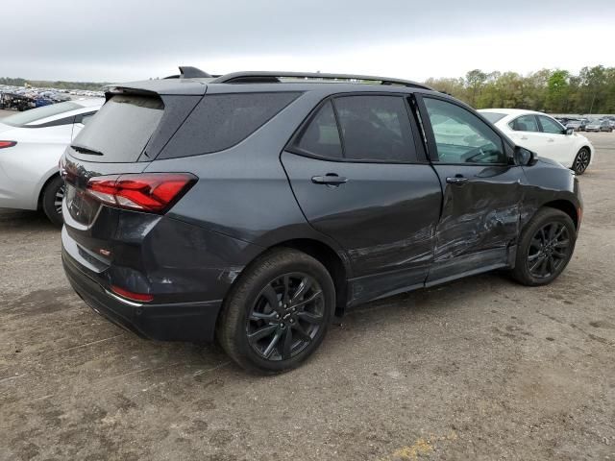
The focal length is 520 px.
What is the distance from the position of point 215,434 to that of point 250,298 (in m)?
0.72

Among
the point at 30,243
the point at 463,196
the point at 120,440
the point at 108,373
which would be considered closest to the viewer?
the point at 120,440

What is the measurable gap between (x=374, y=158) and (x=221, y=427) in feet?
6.09

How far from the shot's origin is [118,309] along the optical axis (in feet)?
8.94

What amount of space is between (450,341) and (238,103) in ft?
7.08

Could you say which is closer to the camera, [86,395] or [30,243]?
[86,395]

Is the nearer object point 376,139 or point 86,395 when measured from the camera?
point 86,395

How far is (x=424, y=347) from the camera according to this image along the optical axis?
11.6 feet

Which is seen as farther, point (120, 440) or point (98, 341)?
point (98, 341)

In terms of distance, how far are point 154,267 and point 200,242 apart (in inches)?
10.2

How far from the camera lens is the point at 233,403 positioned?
2.85 m

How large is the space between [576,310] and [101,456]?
12.0 feet

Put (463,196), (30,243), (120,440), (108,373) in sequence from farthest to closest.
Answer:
(30,243), (463,196), (108,373), (120,440)

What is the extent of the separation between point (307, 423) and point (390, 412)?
46 cm

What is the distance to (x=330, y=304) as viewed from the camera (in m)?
3.25

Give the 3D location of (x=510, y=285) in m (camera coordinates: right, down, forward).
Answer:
(1.86, 0.51, 4.75)

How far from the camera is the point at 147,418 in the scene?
2699 mm

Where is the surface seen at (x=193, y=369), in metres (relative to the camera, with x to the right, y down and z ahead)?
(-0.70, 0.86, 3.20)

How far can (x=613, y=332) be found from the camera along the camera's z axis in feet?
12.5

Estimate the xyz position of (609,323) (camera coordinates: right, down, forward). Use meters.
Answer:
(2.33, 0.72, 3.99)

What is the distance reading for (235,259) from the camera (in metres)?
2.76

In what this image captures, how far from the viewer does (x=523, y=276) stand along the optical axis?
4.59m

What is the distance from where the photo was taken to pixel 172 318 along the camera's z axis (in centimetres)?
272
